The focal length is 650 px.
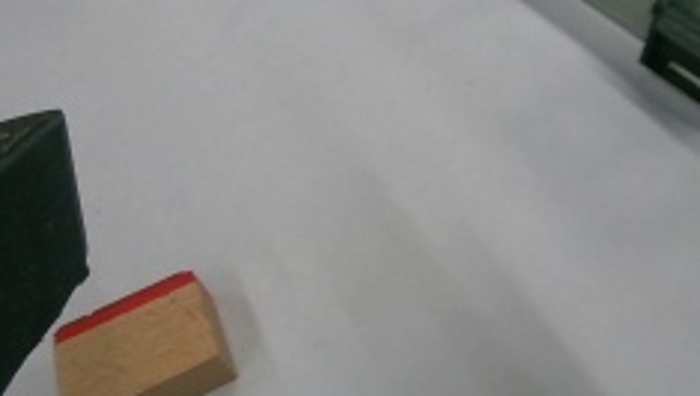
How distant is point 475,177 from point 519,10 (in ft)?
0.22

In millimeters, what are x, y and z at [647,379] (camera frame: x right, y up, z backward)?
(63, -38, -139)

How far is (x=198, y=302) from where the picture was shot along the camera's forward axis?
149 millimetres

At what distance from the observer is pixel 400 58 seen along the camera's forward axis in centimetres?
20.2

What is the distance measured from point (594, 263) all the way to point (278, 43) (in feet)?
0.40

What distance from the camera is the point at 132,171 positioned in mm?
194

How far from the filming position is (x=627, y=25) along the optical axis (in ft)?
0.62

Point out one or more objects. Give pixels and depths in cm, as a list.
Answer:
- block (144, 358): 14.4 cm

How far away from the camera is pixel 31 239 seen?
7.6 cm

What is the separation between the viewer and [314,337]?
0.512 feet

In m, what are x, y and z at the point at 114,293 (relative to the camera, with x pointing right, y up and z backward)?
(-0.062, -0.025, -0.172)

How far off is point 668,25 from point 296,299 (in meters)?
0.12

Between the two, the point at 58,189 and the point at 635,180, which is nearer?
the point at 58,189

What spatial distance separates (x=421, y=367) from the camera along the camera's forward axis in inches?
5.83

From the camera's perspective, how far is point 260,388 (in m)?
0.15

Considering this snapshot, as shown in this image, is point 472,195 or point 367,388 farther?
point 472,195

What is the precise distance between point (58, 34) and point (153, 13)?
0.04 metres

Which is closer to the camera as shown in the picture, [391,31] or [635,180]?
[635,180]
